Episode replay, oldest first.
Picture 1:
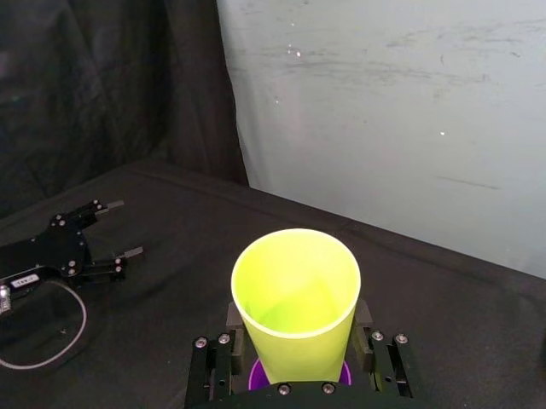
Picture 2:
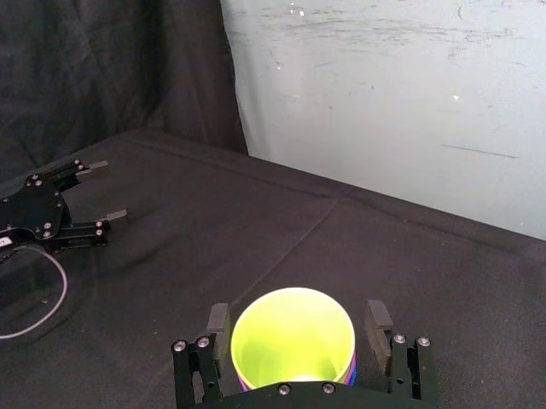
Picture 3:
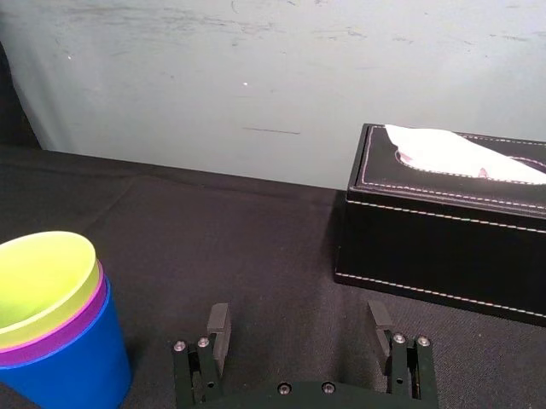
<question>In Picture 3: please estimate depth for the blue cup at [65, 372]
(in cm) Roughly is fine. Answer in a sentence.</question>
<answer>Seen from the camera, the blue cup at [65, 372] lies at a depth of 16 centimeters.</answer>
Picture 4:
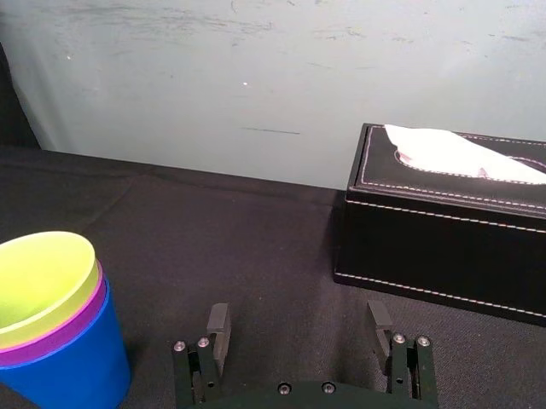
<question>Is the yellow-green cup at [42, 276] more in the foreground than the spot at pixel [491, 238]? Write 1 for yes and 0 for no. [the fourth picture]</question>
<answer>1</answer>
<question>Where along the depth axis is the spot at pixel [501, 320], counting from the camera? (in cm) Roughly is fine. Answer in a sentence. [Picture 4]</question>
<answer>In camera coordinates, the spot at pixel [501, 320] has a depth of 26 centimeters.</answer>
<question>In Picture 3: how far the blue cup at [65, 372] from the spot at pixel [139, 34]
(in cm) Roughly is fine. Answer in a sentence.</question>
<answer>The distance separating the blue cup at [65, 372] and the spot at pixel [139, 34] is roughly 65 centimeters.</answer>
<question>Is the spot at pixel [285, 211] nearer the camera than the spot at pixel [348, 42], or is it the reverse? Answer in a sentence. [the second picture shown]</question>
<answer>Looking at the spot at pixel [285, 211] and the spot at pixel [348, 42], the camera sits closer to the spot at pixel [285, 211].</answer>
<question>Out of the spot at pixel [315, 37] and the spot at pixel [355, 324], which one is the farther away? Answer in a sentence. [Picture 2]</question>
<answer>Between the spot at pixel [315, 37] and the spot at pixel [355, 324], the more distant from the lens is the spot at pixel [315, 37].</answer>
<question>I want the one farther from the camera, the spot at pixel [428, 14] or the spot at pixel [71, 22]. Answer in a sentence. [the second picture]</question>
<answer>Comparing how far the spot at pixel [428, 14] and the spot at pixel [71, 22] are from the camera, the farther is the spot at pixel [71, 22].</answer>
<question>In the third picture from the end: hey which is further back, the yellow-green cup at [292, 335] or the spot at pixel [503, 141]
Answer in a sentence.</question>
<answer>For the yellow-green cup at [292, 335] versus the spot at pixel [503, 141], the deeper object is the spot at pixel [503, 141].</answer>
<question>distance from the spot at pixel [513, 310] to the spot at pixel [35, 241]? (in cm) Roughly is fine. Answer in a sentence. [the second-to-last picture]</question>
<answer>The spot at pixel [513, 310] and the spot at pixel [35, 241] are 32 centimeters apart.</answer>
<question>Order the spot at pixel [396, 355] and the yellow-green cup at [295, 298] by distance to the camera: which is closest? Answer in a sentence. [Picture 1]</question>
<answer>Of the spot at pixel [396, 355] and the yellow-green cup at [295, 298], the one in front from the camera's view is the spot at pixel [396, 355].</answer>
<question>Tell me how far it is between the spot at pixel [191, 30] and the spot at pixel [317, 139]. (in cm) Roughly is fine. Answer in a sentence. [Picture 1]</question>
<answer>The spot at pixel [317, 139] lies at a distance from the spot at pixel [191, 30] of about 38 centimeters.</answer>
